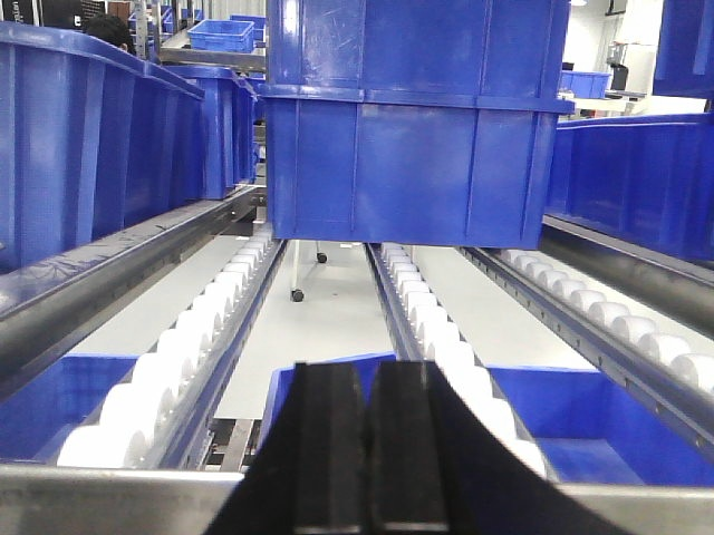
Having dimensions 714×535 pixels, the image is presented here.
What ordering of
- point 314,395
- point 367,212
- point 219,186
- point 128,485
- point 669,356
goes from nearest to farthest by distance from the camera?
point 314,395 → point 128,485 → point 669,356 → point 367,212 → point 219,186

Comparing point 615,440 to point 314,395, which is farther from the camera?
point 615,440

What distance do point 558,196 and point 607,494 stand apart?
2.563ft

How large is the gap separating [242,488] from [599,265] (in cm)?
64.4

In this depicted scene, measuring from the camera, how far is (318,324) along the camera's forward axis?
2152 mm

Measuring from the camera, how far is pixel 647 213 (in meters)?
0.674

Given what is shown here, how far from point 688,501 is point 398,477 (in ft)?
0.566

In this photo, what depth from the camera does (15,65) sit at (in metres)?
0.372

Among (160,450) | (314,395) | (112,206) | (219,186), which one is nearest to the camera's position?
(314,395)

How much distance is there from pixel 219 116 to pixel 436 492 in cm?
85.7

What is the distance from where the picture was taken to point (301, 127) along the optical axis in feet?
2.020

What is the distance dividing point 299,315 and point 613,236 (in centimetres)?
162.5

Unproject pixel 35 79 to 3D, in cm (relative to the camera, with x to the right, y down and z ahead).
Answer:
(-22.2, -12.0, 38.2)

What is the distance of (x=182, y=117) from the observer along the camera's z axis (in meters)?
0.735

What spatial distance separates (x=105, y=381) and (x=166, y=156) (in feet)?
1.464

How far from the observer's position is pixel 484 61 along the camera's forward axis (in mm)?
605

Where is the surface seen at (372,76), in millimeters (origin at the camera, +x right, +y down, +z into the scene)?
(16, -195, 609)

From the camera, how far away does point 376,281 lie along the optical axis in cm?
59.6

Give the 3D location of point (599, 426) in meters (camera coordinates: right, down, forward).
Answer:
(0.419, 0.301, 0.961)

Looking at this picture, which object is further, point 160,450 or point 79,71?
point 79,71

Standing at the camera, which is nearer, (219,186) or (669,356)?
(669,356)

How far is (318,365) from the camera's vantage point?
0.354 ft

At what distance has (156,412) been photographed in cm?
25.6
